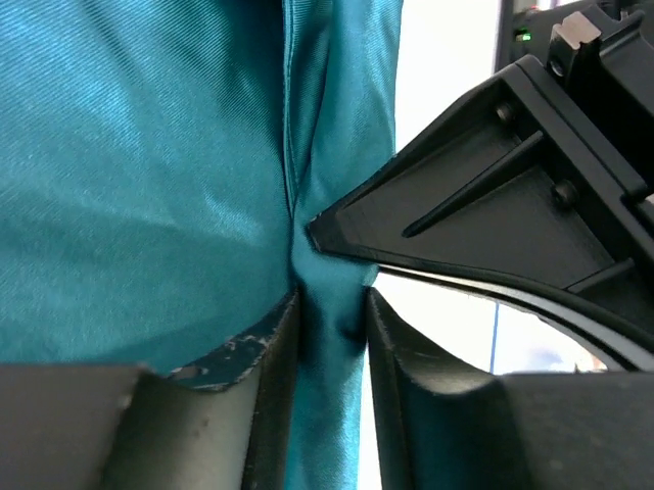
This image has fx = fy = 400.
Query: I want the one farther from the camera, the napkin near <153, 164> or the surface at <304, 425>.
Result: surface at <304, 425>
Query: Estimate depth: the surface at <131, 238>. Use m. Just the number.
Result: 0.105
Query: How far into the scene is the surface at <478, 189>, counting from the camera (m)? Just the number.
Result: 0.117
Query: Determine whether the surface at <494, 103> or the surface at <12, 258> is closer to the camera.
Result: surface at <12, 258>
